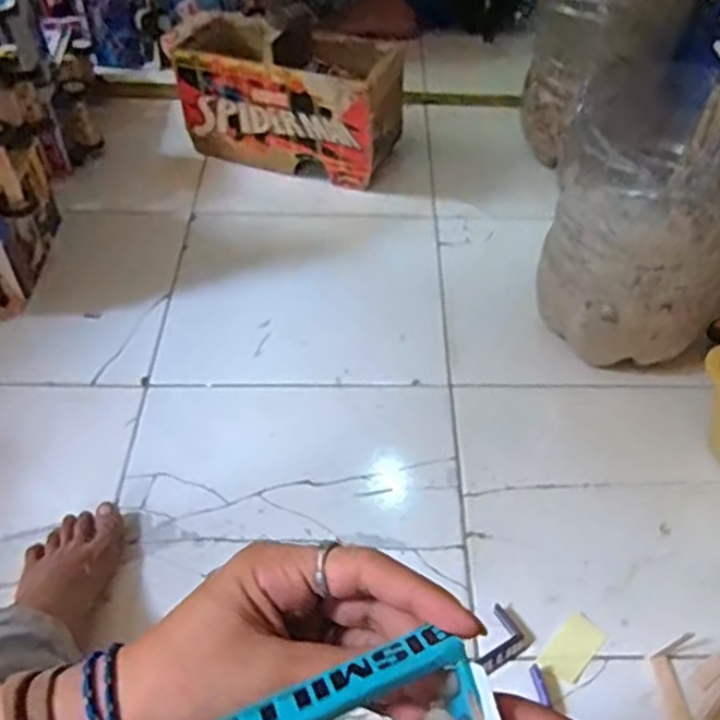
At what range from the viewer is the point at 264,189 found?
134.1cm

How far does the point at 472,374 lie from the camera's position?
1010mm

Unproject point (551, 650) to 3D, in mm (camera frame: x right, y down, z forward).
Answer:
(193, 291, 702)

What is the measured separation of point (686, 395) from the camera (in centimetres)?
96.2

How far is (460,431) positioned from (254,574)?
0.676 meters

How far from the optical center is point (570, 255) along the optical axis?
3.093 ft

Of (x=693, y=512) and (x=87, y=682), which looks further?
(x=693, y=512)

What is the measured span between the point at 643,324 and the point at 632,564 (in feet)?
1.003

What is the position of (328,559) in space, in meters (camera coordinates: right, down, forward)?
(-0.012, 0.076, 0.278)

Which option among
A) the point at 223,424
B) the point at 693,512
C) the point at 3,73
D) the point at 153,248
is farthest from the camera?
the point at 153,248

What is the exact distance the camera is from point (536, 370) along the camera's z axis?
1.018 m

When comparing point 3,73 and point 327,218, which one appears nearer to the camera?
point 3,73

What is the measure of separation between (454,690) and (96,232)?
1143 millimetres

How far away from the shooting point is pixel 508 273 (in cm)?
115.9

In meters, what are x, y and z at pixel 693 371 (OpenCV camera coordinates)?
(0.445, 0.018, 0.985)

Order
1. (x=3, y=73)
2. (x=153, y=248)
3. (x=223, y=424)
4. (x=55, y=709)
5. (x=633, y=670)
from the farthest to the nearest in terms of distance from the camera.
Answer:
(x=153, y=248) → (x=3, y=73) → (x=223, y=424) → (x=633, y=670) → (x=55, y=709)

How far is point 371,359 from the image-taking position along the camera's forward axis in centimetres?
103.6

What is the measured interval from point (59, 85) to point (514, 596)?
1.115 meters

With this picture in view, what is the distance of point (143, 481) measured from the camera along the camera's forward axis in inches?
35.29

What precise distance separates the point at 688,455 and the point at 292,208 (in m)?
0.741

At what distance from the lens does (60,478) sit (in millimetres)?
883

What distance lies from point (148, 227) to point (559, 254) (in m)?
0.665

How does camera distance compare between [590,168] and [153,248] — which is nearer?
[590,168]
